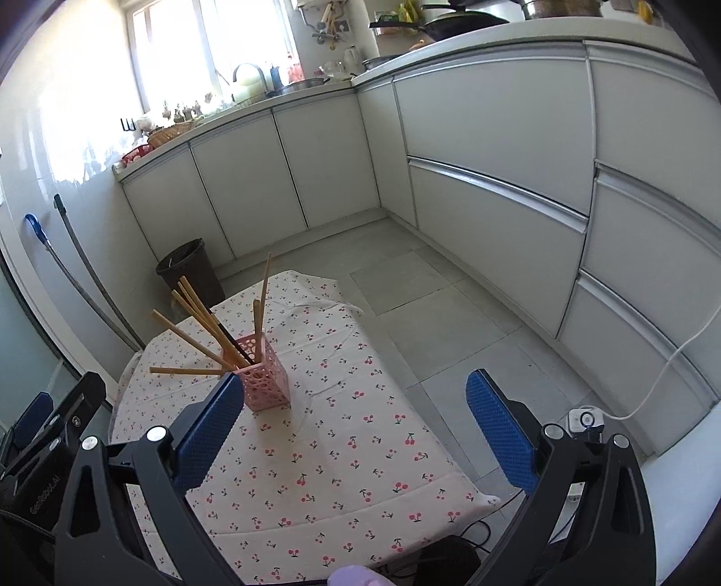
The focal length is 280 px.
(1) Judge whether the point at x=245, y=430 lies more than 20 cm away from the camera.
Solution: Yes.
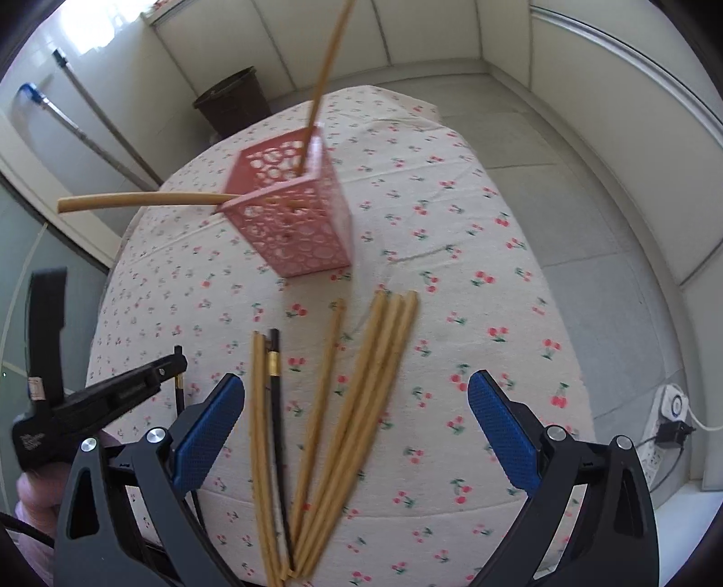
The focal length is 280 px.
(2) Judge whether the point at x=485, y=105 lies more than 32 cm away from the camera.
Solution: Yes.
